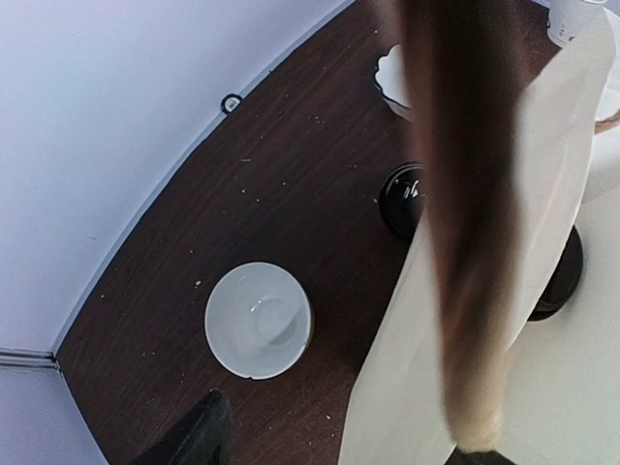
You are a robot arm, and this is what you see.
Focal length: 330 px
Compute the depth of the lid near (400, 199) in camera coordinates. The camera is 0.349 meters from the lid near (400, 199).
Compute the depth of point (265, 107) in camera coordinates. The camera is 0.469 meters from point (265, 107).
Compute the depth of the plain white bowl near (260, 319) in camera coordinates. The camera is 0.353 meters from the plain white bowl near (260, 319).
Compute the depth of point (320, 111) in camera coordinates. The camera is 0.436 meters from point (320, 111).
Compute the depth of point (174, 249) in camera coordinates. The camera is 0.442 meters from point (174, 249).
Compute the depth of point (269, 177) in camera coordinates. The camera is 0.427 meters from point (269, 177).
